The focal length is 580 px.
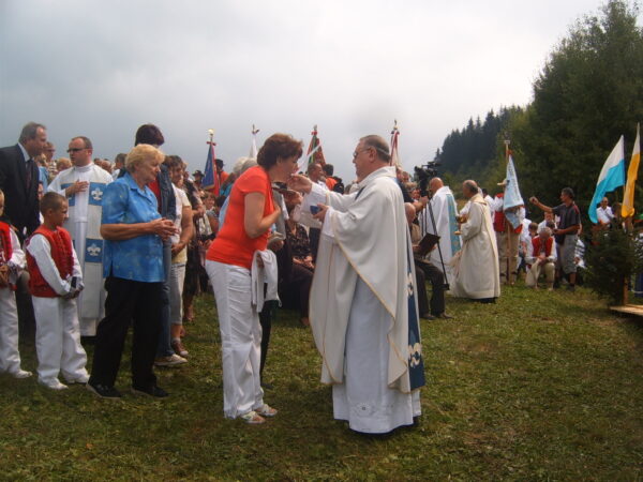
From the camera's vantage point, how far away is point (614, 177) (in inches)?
426

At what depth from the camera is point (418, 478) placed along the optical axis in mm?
3721

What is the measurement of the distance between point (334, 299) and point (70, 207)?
11.5ft

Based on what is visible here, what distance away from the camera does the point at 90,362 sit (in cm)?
576

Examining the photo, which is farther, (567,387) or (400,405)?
(567,387)

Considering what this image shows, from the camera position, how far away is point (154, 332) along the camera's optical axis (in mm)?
4852

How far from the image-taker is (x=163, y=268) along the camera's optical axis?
5.03 metres

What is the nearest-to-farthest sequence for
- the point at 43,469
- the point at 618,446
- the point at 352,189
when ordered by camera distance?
the point at 43,469 < the point at 618,446 < the point at 352,189

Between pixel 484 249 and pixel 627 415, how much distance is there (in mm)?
5837

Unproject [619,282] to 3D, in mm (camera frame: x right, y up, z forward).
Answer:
(5062, -700, 9812)

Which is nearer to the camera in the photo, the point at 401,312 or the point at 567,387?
the point at 401,312

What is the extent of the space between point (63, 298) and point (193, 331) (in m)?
2.36

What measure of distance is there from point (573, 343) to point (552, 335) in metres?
0.42

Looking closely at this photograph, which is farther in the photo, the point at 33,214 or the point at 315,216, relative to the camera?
the point at 33,214

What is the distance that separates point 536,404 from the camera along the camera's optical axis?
16.8 ft

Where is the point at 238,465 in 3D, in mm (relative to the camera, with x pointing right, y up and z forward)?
(-544, -1471, 3791)

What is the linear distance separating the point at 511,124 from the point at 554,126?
70.3ft

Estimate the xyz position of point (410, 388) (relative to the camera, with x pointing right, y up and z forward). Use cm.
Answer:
(68, -112, 440)

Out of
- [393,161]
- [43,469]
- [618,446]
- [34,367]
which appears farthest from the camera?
[393,161]

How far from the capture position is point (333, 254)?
177 inches

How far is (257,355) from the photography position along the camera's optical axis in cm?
441

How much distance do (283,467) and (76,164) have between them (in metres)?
4.11

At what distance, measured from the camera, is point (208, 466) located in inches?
148
